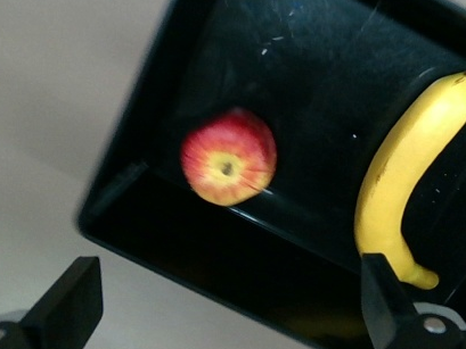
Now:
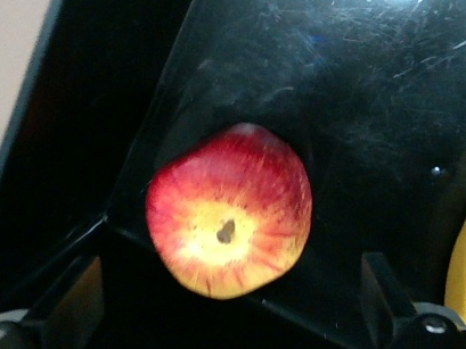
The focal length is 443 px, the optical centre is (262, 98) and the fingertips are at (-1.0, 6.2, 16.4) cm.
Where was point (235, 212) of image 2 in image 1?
[232, 158]
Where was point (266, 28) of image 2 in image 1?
[250, 48]
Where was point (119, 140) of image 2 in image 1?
[158, 116]
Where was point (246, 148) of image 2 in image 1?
[239, 123]
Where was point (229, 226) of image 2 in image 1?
[229, 166]
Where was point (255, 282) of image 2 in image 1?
[243, 196]
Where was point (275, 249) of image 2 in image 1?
[254, 178]
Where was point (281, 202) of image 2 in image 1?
[258, 153]
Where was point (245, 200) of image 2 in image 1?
[238, 151]
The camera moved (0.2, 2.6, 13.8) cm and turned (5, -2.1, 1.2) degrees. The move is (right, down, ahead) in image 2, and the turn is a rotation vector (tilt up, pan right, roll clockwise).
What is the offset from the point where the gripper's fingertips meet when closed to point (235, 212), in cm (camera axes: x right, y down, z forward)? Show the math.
Same point in image 1: (232, 158)
Lens distortion: small
Without the rotation = (232, 158) rotated by (-5, 2.1, -1.2) degrees = (250, 198)
Parallax in x = 250 - 235 = 15 px
Pixels from centre = 250 - 262 = -12 px
Depth = (focal length * move right - pixels from centre * move ahead) / parallax = (443 * 0.2 - (-12) * 13.8) / 15 = (88.6 - (-165.6)) / 15 = 254.2 / 15 = 16.9 cm
Right of the camera = (x - centre x) * depth / focal length = (235 - 262) * 16.9 / 443 = -1.0 cm
Down from the camera = (y - centre y) * depth / focal length = (212 - 98) * 16.9 / 443 = 4.3 cm
From the fingertips = (right, down, depth) - fingertips = (-1.0, 4.3, 16.9) - (-1.0, 6.2, 16.4) = (0.0, -1.9, 0.5) cm
Between the fingers? maybe
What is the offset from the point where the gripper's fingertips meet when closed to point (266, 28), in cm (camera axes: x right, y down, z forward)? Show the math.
Same point in image 1: (250, 48)
Lens distortion: small
Without the rotation = (250, 48) rotated by (-5, 2.1, -1.2) degrees = (266, 87)
Parallax in y = 87 - 28 = 59 px
Pixels from centre = 87 - 98 = -11 px
Depth = (focal length * move down - pixels from centre * move ahead) / parallax = (443 * 2.6 - (-11) * 13.8) / 59 = (1151.8 - (-151.8)) / 59 = 1303.6 / 59 = 22.1 cm
Right of the camera = (x - centre x) * depth / focal length = (266 - 262) * 22.1 / 443 = 0.2 cm
Down from the camera = (y - centre y) * depth / focal length = (28 - 98) * 22.1 / 443 = -3.5 cm
From the fingertips = (right, down, depth) - fingertips = (0.2, -3.5, 22.1) - (-1.0, 6.2, 16.4) = (1.2, -9.7, 5.7) cm
Between the fingers? no
